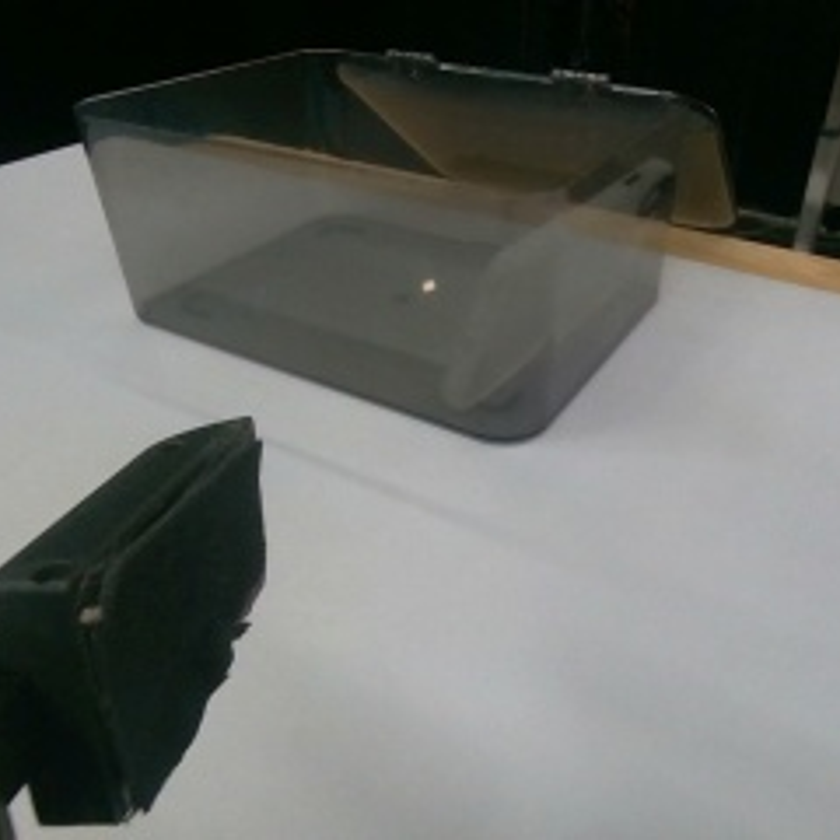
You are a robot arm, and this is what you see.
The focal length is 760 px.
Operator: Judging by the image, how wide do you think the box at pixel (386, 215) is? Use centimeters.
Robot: 25.1 cm
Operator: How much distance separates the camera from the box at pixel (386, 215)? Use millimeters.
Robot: 260 mm
